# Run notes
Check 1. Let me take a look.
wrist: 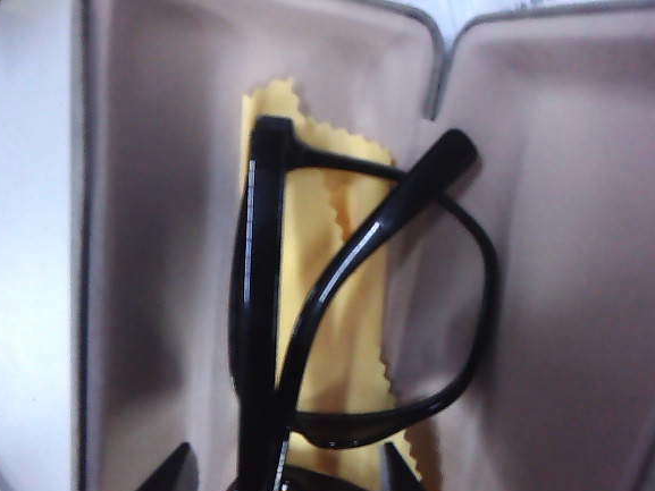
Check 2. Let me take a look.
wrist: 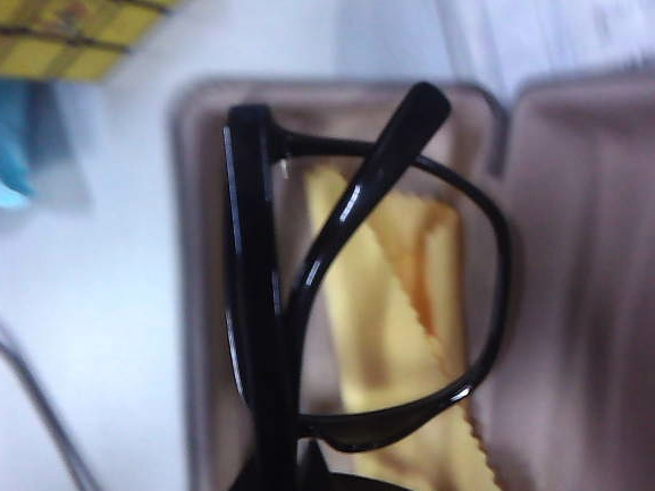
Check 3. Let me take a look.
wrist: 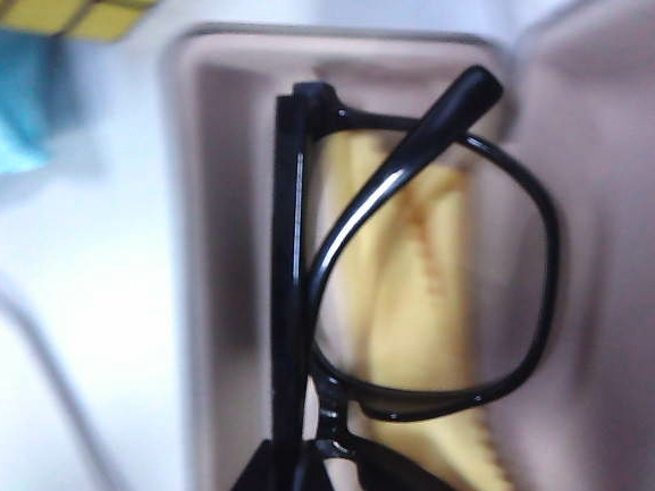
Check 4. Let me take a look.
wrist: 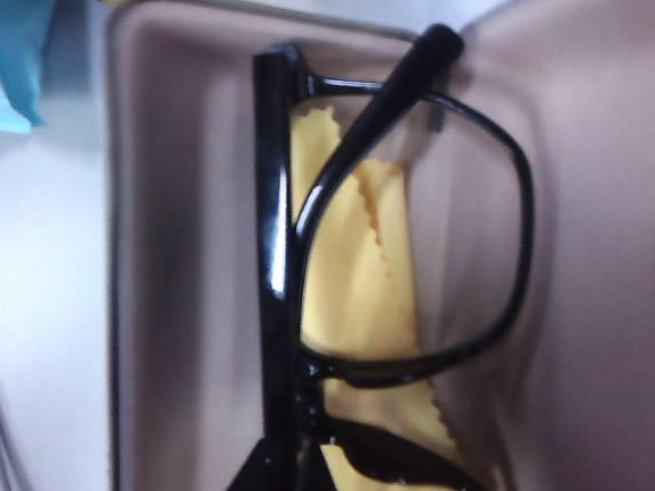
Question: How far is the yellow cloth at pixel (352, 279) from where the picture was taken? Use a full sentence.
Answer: The yellow cloth at pixel (352, 279) lies at roughly 107mm from the camera.

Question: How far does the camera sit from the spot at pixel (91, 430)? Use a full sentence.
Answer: The camera is separated from the spot at pixel (91, 430) by 171mm.

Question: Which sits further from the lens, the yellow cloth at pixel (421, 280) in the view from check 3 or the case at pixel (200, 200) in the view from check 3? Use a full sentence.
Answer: Measured from the camera, the farther of the case at pixel (200, 200) in the view from check 3 and the yellow cloth at pixel (421, 280) in the view from check 3 is the case.

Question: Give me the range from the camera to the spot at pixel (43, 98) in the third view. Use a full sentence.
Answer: The spot at pixel (43, 98) in the third view lies at roughly 179mm from the camera.

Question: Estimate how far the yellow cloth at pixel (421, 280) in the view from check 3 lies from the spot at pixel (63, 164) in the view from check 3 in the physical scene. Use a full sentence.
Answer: The distance from the spot at pixel (63, 164) in the view from check 3 to the yellow cloth at pixel (421, 280) in the view from check 3 is 139mm.

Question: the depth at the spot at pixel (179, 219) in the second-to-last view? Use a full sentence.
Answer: The spot at pixel (179, 219) in the second-to-last view is at a depth of 161mm.

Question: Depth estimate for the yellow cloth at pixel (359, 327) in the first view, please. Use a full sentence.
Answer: Relative to the camera, the yellow cloth at pixel (359, 327) in the first view sits at a depth of 114mm.

